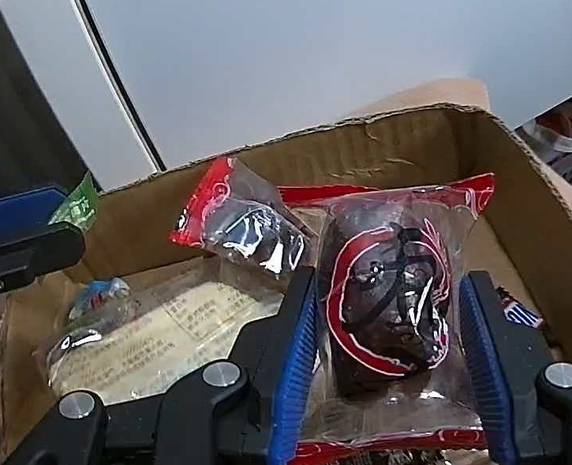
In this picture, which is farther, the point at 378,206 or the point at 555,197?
the point at 555,197

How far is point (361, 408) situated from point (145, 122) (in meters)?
0.242

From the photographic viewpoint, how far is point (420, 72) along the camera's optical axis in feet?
1.153

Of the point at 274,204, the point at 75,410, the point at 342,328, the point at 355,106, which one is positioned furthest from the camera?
the point at 355,106

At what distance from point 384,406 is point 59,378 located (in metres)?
0.132

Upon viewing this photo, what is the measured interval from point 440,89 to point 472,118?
0.446 feet

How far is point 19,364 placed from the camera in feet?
0.668

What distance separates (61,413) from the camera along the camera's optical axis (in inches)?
2.94

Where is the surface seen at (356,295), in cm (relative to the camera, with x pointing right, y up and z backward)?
(1.4, -1.3, -9.7)

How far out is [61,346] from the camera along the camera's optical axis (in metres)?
0.179

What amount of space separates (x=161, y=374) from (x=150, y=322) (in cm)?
2.5

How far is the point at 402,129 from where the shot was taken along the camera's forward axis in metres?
0.241

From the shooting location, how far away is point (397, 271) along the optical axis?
9.5cm

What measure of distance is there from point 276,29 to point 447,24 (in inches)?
5.53

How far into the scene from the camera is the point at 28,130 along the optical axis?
1.274 feet

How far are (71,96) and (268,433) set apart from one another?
233 mm

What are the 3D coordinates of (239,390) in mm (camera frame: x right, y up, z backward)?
(-9, -27, -81)

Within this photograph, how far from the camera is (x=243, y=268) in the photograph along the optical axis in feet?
0.717

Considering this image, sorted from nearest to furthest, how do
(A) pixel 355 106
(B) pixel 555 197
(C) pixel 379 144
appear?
(B) pixel 555 197 → (C) pixel 379 144 → (A) pixel 355 106

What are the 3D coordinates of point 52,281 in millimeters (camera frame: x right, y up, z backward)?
(-134, -31, -255)

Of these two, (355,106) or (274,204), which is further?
(355,106)

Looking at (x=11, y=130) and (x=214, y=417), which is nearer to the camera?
(x=214, y=417)

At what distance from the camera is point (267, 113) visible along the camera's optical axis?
322 mm
